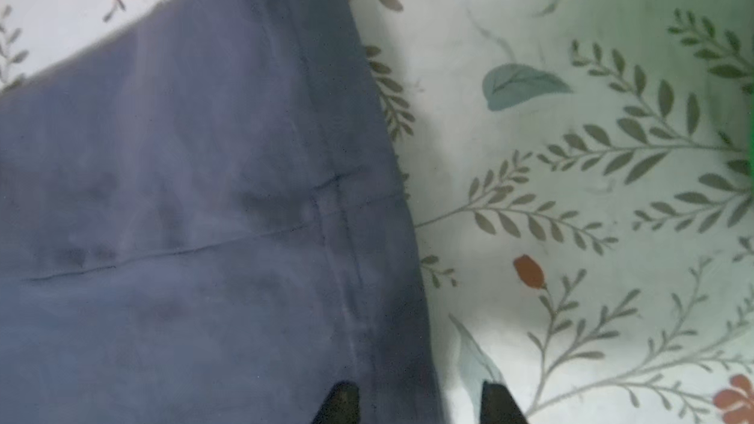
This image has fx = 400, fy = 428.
The gripper should back off from the grey-blue cloth at (x=133, y=248); which way should it move sideways? -> right
Considering only vertical motion in the image, which direction moves the gripper away from the grey-blue cloth at (x=133, y=248)? -> down
